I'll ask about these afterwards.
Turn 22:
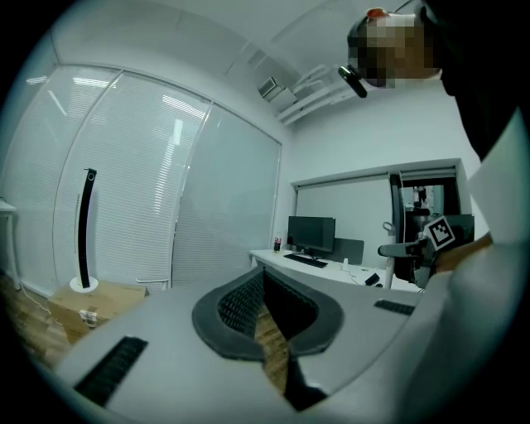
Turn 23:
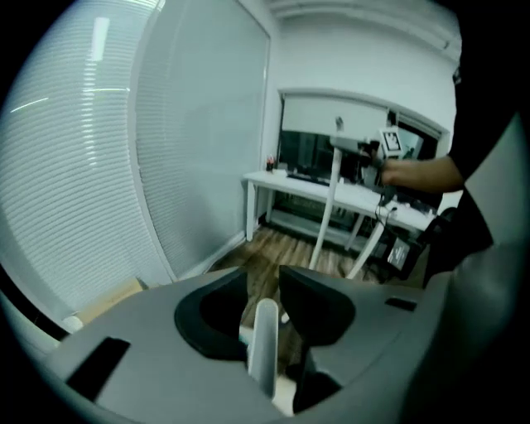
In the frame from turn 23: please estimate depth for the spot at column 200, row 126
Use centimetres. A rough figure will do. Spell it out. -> Sixty-three centimetres.
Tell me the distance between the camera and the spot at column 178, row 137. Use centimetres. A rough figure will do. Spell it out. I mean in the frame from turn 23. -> Fifty-four centimetres.
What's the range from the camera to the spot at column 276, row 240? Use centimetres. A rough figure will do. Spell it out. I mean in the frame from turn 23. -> One hundred forty-nine centimetres.
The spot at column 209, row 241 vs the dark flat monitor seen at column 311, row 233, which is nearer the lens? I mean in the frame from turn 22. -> The spot at column 209, row 241.
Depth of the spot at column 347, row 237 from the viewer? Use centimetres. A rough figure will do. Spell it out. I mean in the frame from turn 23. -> One hundred forty-seven centimetres.
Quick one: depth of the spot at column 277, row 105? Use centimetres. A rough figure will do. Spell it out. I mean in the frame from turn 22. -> One hundred seventy-two centimetres.
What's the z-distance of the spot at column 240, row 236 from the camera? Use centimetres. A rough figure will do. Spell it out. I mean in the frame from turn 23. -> One hundred forty-one centimetres.
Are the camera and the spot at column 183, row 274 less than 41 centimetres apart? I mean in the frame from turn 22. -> No.
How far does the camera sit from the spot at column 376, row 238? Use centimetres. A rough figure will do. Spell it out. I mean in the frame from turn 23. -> Seventy-nine centimetres.
